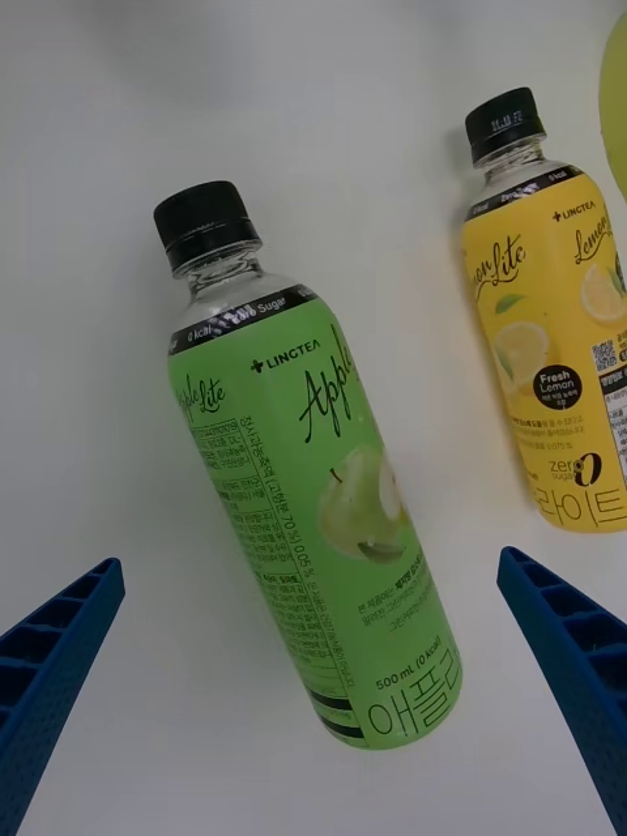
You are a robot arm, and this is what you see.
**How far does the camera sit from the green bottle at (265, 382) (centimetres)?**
Roughly 15.4 centimetres

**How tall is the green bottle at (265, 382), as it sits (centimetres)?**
Roughly 6.4 centimetres

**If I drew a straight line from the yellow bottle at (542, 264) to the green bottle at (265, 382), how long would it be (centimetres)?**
Roughly 13.9 centimetres

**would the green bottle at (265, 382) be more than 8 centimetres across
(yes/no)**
No

